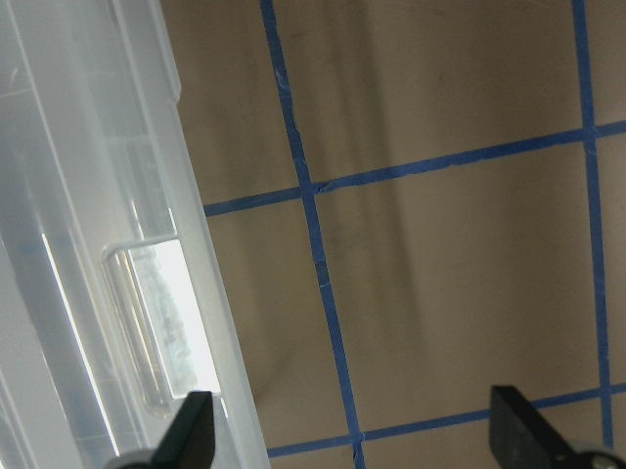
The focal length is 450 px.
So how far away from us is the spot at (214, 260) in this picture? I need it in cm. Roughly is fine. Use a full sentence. The estimated depth of the spot at (214, 260) from the camera is 21 centimeters.
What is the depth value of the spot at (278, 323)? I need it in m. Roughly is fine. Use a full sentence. In this image, the depth of the spot at (278, 323) is roughly 0.40 meters.
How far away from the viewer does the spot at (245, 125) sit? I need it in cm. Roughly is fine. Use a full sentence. Along the camera's viewing axis, the spot at (245, 125) is 37 centimeters out.
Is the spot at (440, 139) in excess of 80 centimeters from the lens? No.
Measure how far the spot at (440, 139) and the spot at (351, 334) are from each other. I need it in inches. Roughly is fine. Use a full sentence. In the real scene, the spot at (440, 139) and the spot at (351, 334) are separated by 7 inches, point to point.
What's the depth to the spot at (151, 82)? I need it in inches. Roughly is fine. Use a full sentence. The spot at (151, 82) lies at roughly 8 inches from the camera.
